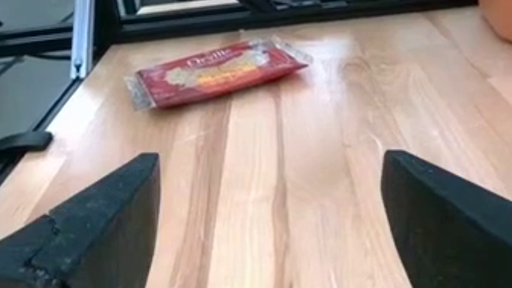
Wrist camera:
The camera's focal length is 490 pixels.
Q: What's the z-distance of the red popcorn bag at (208, 75) from the camera in m?
A: 0.50 m
Q: The red popcorn bag at (208, 75) sits on which side of the fingers, left or right?
A: left
